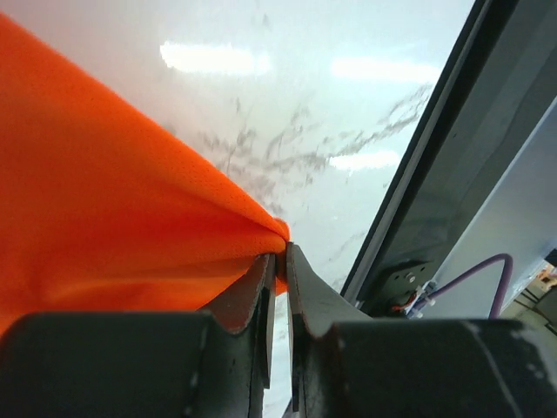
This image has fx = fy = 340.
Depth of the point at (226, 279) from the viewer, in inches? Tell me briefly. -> Measured from the camera, the point at (226, 279) is 7.2in away.
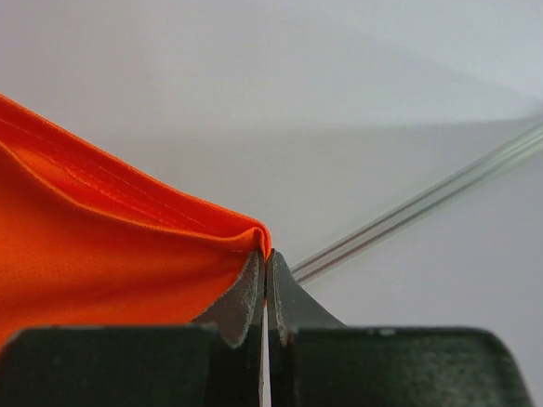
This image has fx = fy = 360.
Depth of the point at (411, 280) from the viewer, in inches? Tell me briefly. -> Measured from the camera, the point at (411, 280) is 25.7in away.
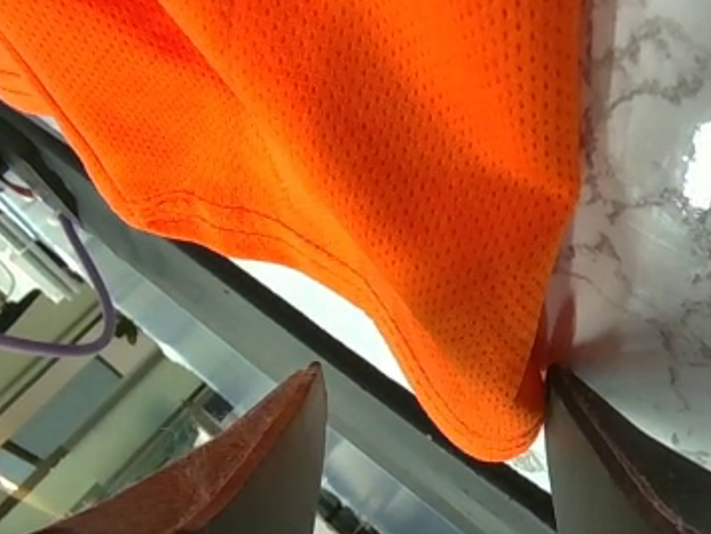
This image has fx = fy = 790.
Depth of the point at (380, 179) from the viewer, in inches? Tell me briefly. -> Measured from the camera, the point at (380, 179) is 4.0in away.
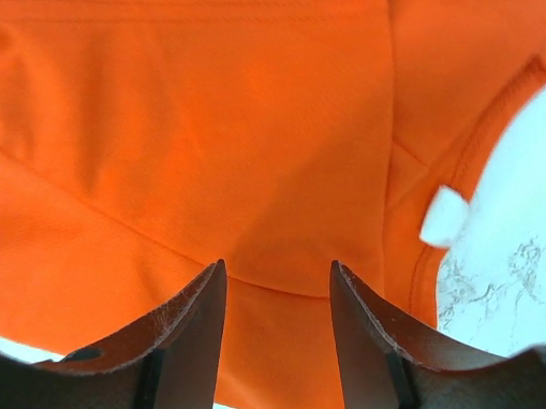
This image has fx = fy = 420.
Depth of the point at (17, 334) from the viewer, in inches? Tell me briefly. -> Measured from the camera, the point at (17, 334) is 7.3in away.
